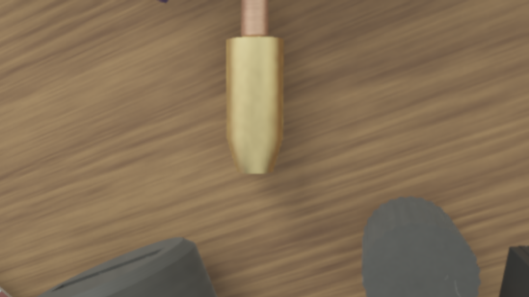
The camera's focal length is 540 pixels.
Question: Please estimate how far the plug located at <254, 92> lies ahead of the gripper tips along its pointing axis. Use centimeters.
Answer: The plug located at <254, 92>: 2.3 cm.

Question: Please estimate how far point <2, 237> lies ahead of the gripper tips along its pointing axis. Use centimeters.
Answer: Point <2, 237>: 4.4 cm.

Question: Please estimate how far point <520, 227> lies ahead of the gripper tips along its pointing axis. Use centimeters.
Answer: Point <520, 227>: 1.5 cm.

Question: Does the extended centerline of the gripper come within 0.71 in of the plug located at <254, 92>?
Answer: no

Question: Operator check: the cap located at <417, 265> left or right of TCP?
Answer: Right.

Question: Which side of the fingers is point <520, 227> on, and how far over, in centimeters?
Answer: For point <520, 227>: 6.1 cm right.

